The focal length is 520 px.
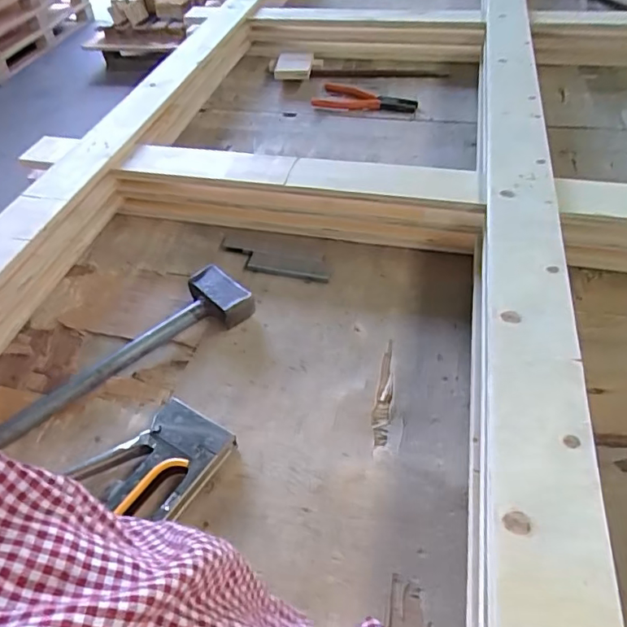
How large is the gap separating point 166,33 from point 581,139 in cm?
225.6

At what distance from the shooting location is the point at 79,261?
0.677 meters

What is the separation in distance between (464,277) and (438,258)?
0.165 ft

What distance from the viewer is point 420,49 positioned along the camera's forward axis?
1095mm

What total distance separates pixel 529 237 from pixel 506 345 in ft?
0.528

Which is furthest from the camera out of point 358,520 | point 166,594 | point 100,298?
point 100,298

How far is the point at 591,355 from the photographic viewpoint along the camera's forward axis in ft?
1.839

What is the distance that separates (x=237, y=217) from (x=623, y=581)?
1.858 feet

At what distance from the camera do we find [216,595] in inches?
7.78

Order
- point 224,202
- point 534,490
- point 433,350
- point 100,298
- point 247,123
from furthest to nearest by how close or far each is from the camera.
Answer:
1. point 247,123
2. point 224,202
3. point 100,298
4. point 433,350
5. point 534,490

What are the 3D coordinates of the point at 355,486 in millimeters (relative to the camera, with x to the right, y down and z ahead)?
(36, 152, 457)

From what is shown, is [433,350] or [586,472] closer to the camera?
[586,472]

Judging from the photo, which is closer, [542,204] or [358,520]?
[358,520]

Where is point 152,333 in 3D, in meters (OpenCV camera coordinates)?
(-0.176, 0.021, 0.550)

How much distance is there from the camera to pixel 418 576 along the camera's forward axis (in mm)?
408

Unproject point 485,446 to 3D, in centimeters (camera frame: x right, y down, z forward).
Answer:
(13.0, 10.1, 40.3)

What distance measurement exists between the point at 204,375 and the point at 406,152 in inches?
21.93

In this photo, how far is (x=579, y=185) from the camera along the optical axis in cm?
64.8

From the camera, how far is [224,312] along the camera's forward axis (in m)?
0.574

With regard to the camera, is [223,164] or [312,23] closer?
[223,164]

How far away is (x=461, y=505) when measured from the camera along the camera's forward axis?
1.464 ft

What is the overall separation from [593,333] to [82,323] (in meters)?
0.579

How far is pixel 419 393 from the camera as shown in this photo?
0.531 m
